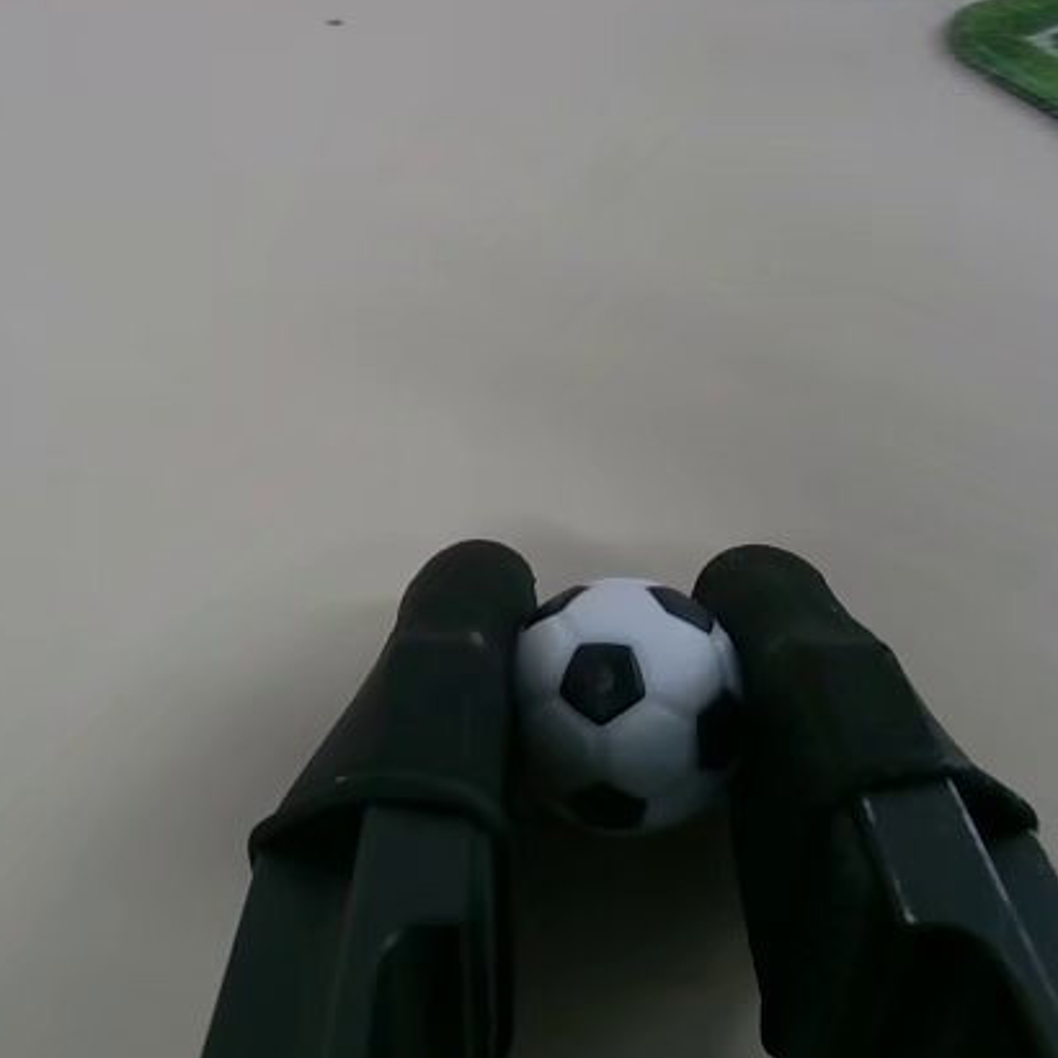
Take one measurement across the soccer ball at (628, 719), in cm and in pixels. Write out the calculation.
Real size: about 2.0 cm
Edge pixels: (628, 579), (628, 832)
Apparent size = 832 - 579 = 253 px
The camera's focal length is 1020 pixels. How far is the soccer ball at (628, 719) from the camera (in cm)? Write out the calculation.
Depth = focal length * real size / apparent size = 1020 * 2.0 / 253 = 8.1 cm
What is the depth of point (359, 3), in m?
0.191
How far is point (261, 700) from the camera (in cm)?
9.8
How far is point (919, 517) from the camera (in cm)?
11.5
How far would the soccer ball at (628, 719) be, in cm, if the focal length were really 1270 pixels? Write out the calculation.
Depth = focal length * real size / apparent size = 1270 * 2.0 / 253 = 10.0 cm
